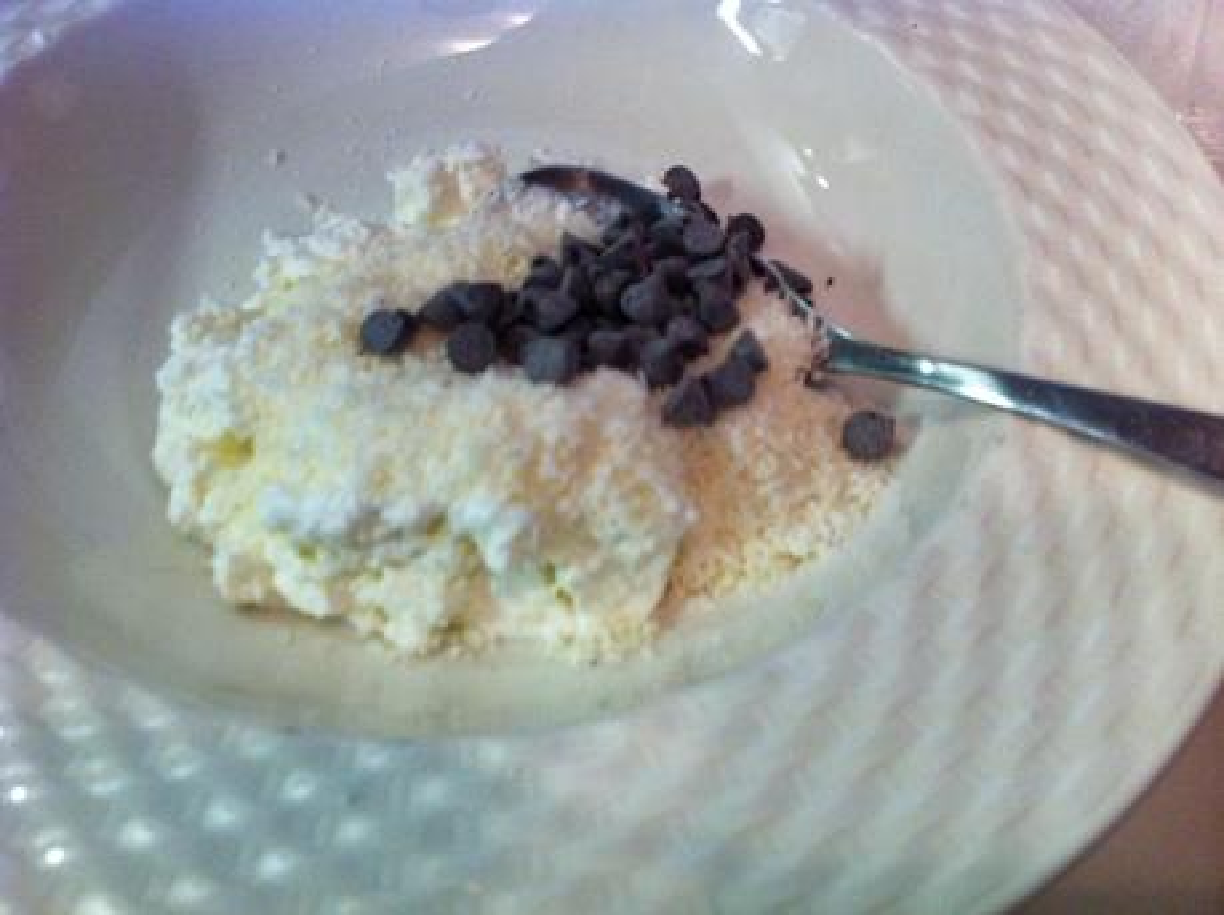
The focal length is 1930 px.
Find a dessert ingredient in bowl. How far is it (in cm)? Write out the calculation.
Location: (497, 425)
Edges: (161, 404), (886, 462)
Apparent size = sqrt((886 - 161)^2 + (462 - 404)^2) = 727 px
True size ≈ 11.5 cm
Depth = focal length * true size / apparent size = 1930 * 11.5 / 727 = 30.5 cm
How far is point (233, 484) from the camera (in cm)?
31.1
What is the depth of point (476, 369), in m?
0.316
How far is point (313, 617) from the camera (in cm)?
30.3
